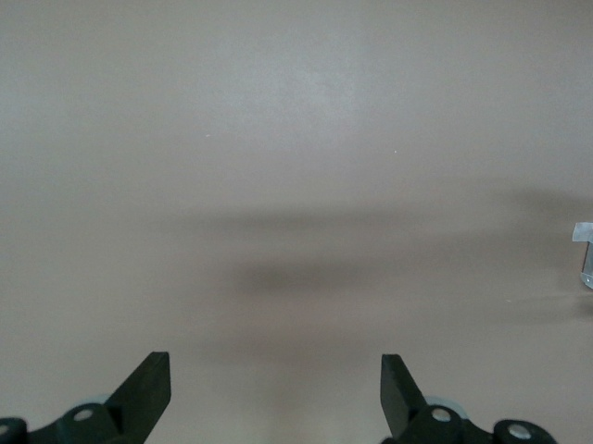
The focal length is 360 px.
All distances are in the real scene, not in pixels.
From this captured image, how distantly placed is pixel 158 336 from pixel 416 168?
488 millimetres

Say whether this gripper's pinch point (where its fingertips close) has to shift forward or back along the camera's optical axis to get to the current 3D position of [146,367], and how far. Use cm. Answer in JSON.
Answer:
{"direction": "back", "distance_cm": 2.8}

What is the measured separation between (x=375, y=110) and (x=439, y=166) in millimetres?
125

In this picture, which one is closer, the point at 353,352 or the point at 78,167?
the point at 78,167

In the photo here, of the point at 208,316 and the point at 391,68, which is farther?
the point at 208,316

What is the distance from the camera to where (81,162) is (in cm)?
52.8

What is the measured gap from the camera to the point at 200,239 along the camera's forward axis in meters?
0.553

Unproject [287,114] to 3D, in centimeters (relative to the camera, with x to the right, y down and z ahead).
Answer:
(-1.7, -16.0, 51.2)

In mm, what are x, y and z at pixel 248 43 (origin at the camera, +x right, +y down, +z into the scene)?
(-70, -251, 492)

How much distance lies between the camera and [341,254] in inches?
21.96

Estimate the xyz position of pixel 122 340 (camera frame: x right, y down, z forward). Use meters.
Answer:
(-0.293, 0.191, 0.591)

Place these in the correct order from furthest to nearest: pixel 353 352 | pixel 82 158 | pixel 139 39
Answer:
pixel 353 352 → pixel 82 158 → pixel 139 39

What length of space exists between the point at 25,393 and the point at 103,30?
604 millimetres

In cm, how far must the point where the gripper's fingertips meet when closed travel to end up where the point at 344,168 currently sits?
40.1

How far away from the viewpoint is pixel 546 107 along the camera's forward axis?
509mm

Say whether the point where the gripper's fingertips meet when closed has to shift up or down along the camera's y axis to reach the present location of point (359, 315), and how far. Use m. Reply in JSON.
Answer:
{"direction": "down", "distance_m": 0.083}

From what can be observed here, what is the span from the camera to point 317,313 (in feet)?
1.900

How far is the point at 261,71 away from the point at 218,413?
1.850 feet

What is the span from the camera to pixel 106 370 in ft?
1.978

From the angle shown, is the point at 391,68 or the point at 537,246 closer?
the point at 391,68

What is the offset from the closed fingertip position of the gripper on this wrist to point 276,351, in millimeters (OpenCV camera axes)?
(-27, 147, 430)

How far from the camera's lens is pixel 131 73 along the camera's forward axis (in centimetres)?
50.0

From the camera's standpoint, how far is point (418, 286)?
0.570m

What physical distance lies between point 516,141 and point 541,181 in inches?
2.95

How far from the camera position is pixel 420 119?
0.513 metres

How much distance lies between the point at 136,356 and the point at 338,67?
1.830 feet

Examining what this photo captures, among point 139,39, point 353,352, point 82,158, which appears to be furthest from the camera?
point 353,352
